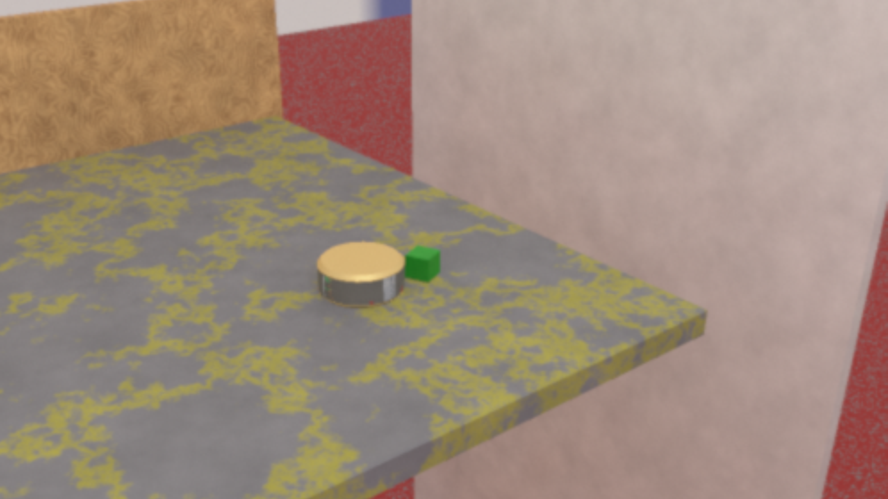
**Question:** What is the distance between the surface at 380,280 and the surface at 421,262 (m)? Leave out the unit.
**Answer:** 0.067

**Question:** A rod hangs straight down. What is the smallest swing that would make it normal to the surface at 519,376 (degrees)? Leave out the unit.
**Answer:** 0

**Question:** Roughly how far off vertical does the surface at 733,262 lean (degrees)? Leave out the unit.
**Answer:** 0

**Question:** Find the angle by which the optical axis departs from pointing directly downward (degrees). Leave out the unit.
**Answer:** 65

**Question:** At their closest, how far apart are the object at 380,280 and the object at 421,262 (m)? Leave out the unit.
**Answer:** 0.007

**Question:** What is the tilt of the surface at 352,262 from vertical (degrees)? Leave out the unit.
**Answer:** 90

